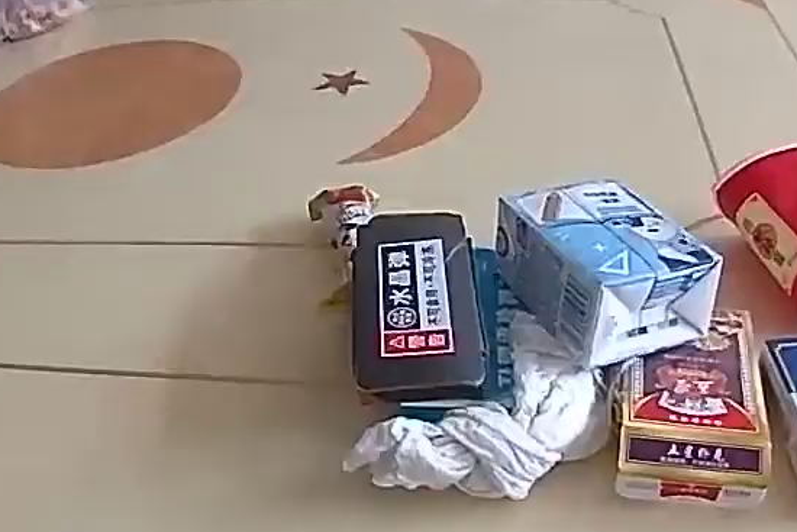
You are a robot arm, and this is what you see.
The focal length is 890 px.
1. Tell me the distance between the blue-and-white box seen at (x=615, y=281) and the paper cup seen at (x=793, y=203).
0.134 metres
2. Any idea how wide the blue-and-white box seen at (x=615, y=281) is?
0.092 metres
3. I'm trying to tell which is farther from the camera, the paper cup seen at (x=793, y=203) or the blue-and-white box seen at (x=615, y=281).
the paper cup
